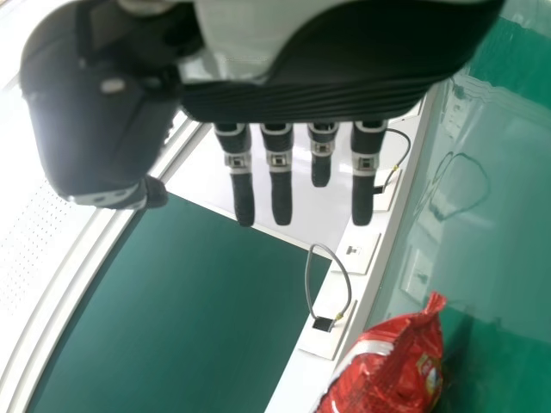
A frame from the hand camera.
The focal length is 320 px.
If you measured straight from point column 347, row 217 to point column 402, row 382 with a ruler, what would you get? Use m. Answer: 0.576 m
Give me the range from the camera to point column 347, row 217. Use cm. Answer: 68.5 cm
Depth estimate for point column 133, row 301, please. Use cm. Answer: 61.9 cm
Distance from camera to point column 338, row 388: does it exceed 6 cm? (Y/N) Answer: Y
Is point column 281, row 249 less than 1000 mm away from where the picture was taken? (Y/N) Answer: Y
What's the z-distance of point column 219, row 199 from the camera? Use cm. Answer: 69.9 cm
